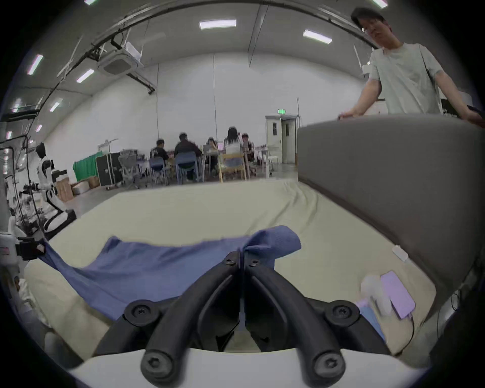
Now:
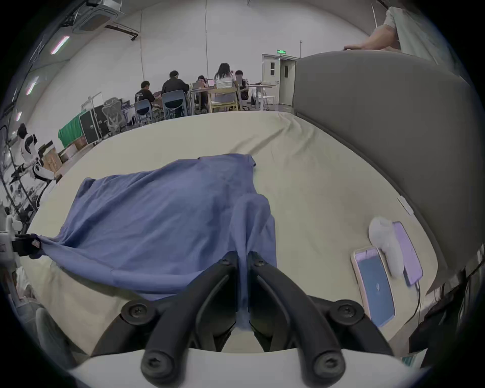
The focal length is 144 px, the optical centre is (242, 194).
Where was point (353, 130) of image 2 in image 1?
[351, 194]
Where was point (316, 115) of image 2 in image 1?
[317, 181]
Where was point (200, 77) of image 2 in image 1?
[210, 139]
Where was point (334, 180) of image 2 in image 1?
[334, 250]
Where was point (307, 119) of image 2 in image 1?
[310, 185]
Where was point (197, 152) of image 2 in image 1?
[219, 231]
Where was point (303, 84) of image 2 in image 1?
[304, 152]
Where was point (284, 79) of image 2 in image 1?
[286, 137]
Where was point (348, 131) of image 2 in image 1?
[347, 195]
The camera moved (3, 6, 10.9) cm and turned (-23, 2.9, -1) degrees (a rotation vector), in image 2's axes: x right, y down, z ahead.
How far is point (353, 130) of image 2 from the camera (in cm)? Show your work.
In image 1: (351, 194)
Lens distortion: too large to triangulate
Depth by eye ≈ 50.1 cm
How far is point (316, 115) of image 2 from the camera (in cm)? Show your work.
In image 1: (317, 181)
Lens distortion: too large to triangulate
Depth by eye ≈ 77.5 cm
